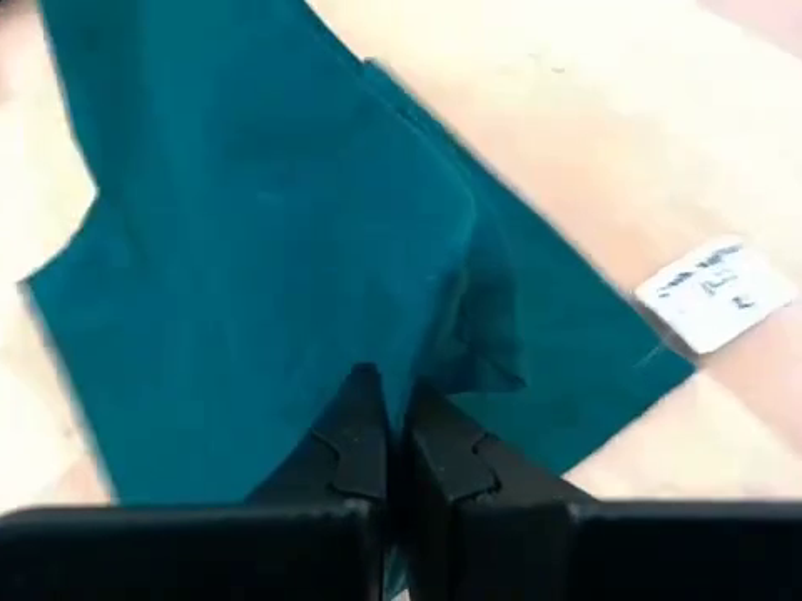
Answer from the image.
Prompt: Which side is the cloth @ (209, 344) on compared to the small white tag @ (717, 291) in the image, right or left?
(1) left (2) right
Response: (1) left

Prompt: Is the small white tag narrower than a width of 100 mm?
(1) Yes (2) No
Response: (1) Yes

